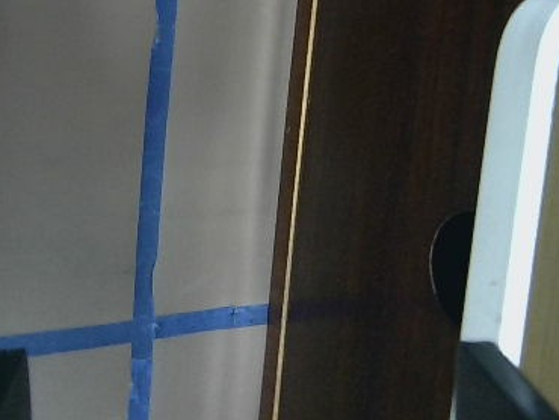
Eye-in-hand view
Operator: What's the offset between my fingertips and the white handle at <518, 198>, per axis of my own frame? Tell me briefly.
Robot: 0.067 m right, 0.036 m up and 0.010 m forward.
